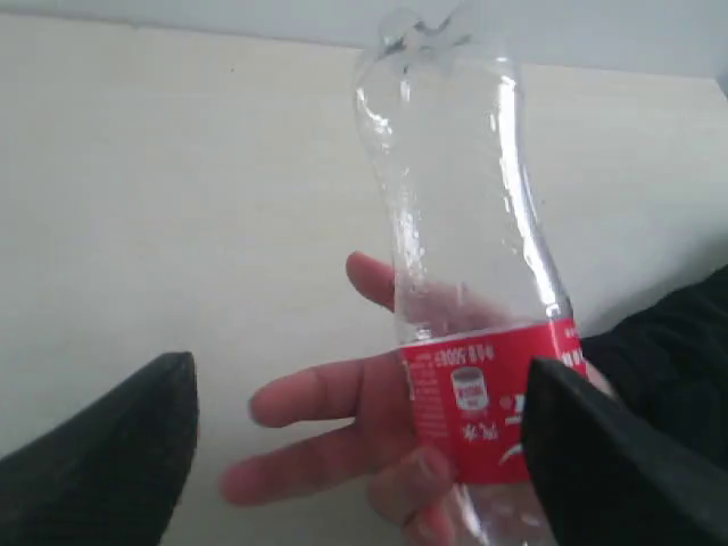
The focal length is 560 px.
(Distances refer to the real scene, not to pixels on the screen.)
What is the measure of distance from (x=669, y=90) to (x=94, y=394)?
23.66 inches

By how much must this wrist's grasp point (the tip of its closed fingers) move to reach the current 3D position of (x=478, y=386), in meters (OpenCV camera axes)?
(0.030, 0.005, 0.032)

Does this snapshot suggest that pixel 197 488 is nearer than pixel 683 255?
Yes

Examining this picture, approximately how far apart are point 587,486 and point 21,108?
1.087ft

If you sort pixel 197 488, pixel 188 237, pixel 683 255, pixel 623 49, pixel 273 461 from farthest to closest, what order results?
pixel 623 49
pixel 683 255
pixel 188 237
pixel 197 488
pixel 273 461

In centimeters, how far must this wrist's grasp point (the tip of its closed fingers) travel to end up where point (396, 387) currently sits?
8.8

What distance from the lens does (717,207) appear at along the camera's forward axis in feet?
1.732

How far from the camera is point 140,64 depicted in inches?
13.85

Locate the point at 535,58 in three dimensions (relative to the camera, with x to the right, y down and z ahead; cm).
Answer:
(16.1, -17.6, 52.6)

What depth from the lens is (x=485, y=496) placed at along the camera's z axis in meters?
0.155

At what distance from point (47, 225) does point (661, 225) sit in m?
0.461

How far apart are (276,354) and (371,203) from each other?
0.407 ft

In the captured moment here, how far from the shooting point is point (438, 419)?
6.22 inches

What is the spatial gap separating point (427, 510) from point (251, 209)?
0.723 feet

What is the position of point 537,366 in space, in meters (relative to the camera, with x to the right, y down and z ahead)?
(0.035, 0.024, 0.112)

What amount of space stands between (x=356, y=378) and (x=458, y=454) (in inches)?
2.41

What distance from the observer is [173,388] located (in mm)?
102

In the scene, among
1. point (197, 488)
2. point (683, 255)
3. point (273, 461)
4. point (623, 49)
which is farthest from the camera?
point (623, 49)

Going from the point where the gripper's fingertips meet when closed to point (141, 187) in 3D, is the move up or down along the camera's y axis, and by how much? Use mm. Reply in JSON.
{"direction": "up", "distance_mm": 66}

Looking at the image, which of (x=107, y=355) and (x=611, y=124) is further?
(x=611, y=124)

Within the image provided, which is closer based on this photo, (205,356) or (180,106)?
(205,356)

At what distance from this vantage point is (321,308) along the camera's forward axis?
0.328 meters

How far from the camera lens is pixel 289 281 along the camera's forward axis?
328mm

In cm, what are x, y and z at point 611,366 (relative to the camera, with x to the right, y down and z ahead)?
(12.7, 6.1, 28.8)

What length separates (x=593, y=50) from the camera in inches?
21.34

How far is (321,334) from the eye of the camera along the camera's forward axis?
1.055ft

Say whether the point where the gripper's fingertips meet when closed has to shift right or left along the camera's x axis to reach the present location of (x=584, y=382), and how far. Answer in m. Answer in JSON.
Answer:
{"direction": "right", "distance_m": 0.040}
